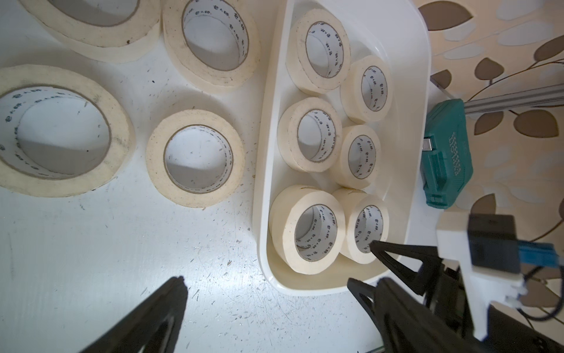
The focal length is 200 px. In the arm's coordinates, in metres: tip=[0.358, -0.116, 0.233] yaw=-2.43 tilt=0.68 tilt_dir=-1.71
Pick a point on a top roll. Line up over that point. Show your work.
Top roll: pixel (316, 78)
Going straight down, the gripper lands at: (202, 208)
Error right in the picture: about 0.166 m
Error up in the picture: about 0.187 m
Picture right, in the arm's axes = (cos(yaw), sin(yaw)) = (cos(-2.43), sin(-2.43)) = (-0.757, -0.653)
Picture up, in the arm's axes = (-sin(yaw), cos(yaw)) = (0.653, -0.757)
Move = error right * picture right + error up * picture up = 0.166 * (-0.757, -0.653) + 0.187 * (0.653, -0.757) = (-0.004, -0.250) m
Goal = tip + move = (0.358, -0.116) + (-0.004, -0.250) = (0.354, -0.366) m
Distance to move = sqrt((-0.004)^2 + (-0.250)^2) = 0.250 m
Lined up already (within 0.02 m)? 0.250 >= 0.02, so no
